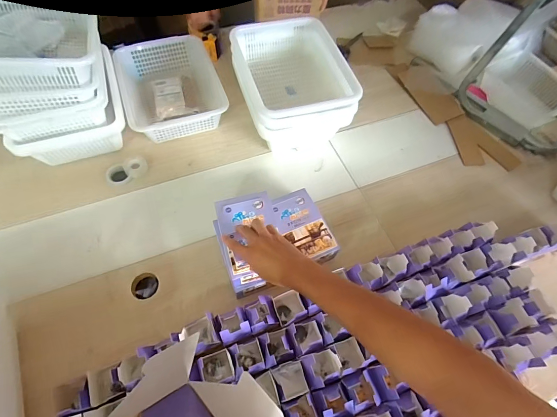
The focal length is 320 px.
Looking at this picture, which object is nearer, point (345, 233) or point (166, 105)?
point (345, 233)

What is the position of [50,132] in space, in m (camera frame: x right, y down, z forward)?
(-0.547, -0.183, 0.762)

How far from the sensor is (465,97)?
1.02 meters

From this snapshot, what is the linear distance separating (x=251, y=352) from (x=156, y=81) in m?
0.87

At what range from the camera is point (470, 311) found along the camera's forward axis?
2.141 ft

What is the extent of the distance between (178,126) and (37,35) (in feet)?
1.26

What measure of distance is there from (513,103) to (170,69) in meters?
1.15

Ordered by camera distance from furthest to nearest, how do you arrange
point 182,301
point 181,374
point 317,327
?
point 182,301 > point 317,327 > point 181,374

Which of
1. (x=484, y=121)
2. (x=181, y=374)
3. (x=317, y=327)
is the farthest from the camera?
(x=484, y=121)

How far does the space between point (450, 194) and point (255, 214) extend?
2.009 ft

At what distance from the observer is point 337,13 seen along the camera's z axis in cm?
134.3

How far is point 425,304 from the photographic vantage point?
649mm

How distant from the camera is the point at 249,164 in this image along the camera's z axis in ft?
2.94

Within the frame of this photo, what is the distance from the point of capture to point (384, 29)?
4.095 feet

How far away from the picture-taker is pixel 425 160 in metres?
0.97

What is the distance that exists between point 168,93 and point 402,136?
2.421ft

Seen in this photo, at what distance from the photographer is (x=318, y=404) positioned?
22.39 inches

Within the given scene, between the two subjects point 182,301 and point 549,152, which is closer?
point 182,301

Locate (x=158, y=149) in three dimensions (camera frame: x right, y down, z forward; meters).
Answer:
(-0.339, -0.168, 0.894)

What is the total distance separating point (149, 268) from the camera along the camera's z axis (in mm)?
756

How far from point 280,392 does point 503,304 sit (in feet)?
1.64

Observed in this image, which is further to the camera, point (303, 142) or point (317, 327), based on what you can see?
point (303, 142)

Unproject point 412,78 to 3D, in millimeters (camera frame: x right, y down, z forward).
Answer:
(461, -449, 1094)
